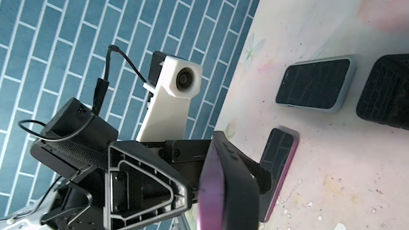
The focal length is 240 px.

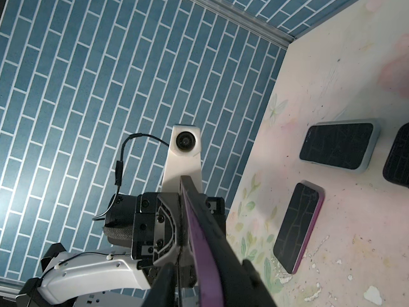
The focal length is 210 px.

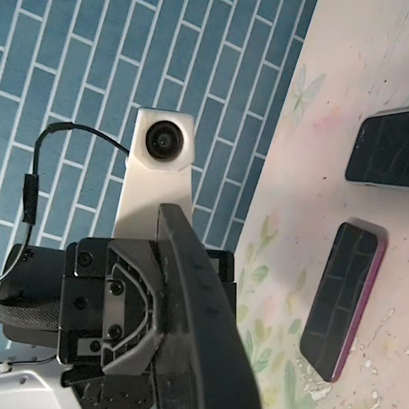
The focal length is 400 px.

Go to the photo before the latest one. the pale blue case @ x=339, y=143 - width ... 3.1 inches
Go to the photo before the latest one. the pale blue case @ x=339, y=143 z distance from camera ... 14.2 inches
